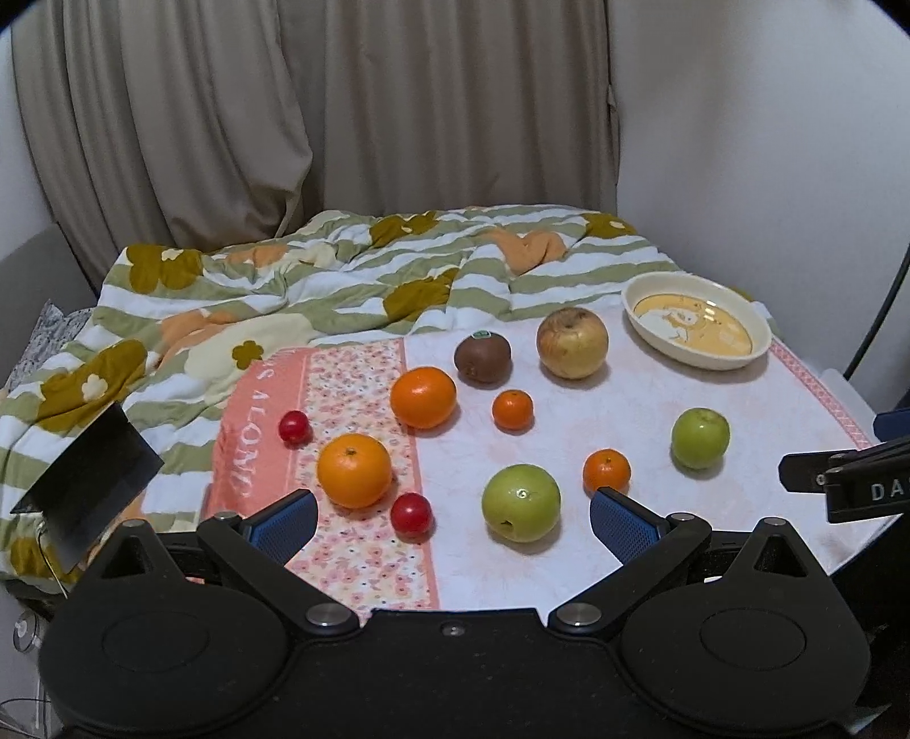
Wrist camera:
Input: When adding a border on one side to centre the cream plate located at (693, 319), which side is left without a border, right or left?
Output: Left.
Input: Would it be a mistake to say the brown kiwi is farther from the camera than the green apple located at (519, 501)?
Output: No.
Input: If you set aside whichever of the brown kiwi and the green apple is farther from the camera, is the brown kiwi what remains?
Output: No.
